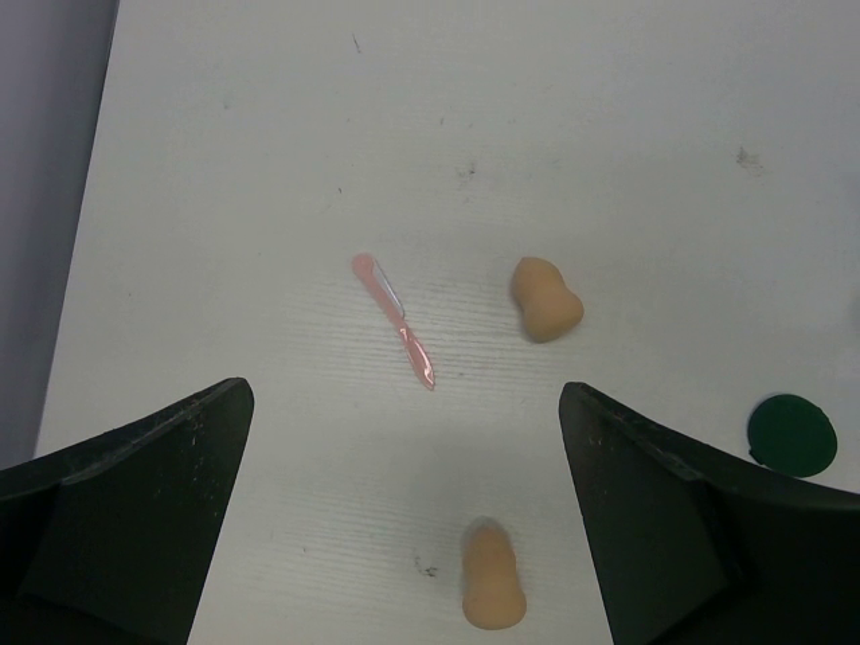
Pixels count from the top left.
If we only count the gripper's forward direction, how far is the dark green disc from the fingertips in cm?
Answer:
roughly 8.0 centimeters
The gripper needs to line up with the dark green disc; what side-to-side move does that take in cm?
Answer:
right 23.9 centimeters
